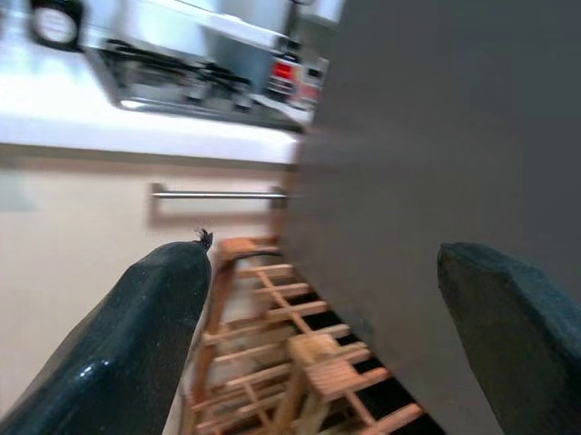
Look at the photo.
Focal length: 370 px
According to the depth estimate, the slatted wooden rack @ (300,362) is 0.369 m from the camera.
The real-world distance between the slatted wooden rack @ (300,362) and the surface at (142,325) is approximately 0.334 m.
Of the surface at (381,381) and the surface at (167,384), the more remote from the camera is the surface at (381,381).
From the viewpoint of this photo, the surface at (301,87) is 0.860 m away.
